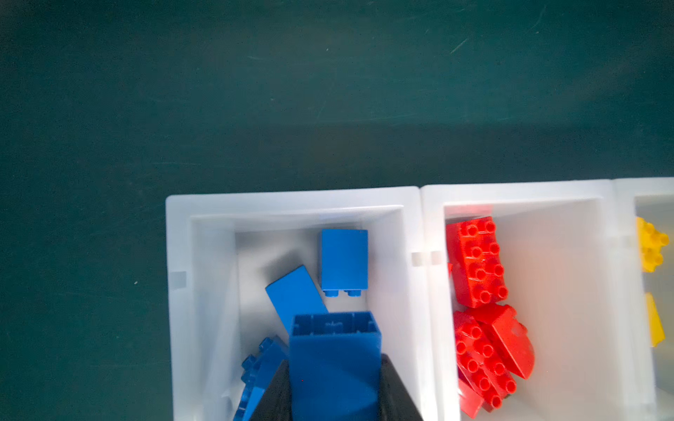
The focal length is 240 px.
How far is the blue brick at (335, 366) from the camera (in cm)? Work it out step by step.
True size ≈ 3.0 cm
Edges: (289, 366), (380, 366)
Size in the image = 380 − 289 = 91 px
Distance = focal length × true size / size in the image = 240 × 3.0 / 91 = 7.9 cm
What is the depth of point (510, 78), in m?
0.227
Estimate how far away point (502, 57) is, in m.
0.227
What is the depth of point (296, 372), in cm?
7.7
